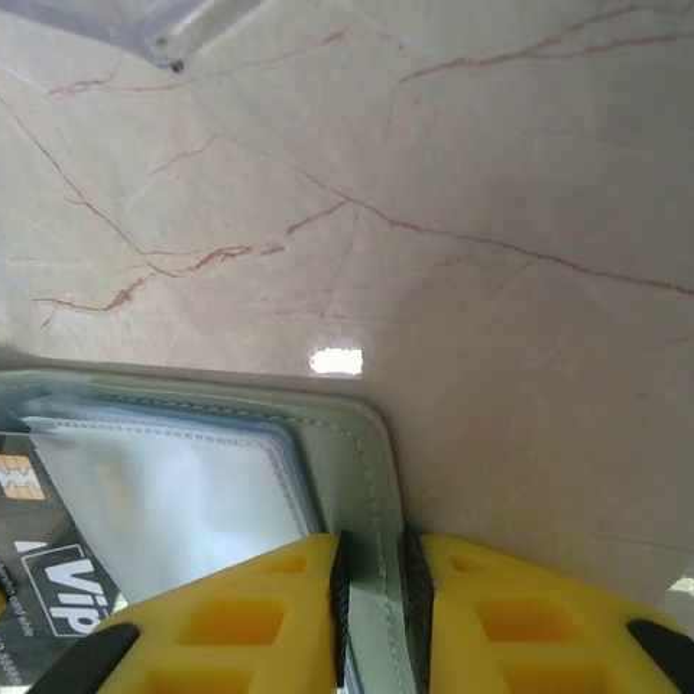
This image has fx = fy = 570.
**Question:** Gripper yanks the black card at pixel (0, 534) sideways, camera view: which way does it go, left or right?
**Answer:** right

**Question:** Measuring x from the photo's centre, increasing to the left, is the black card at pixel (0, 534)'s horizontal error negative or positive?
**Answer:** positive

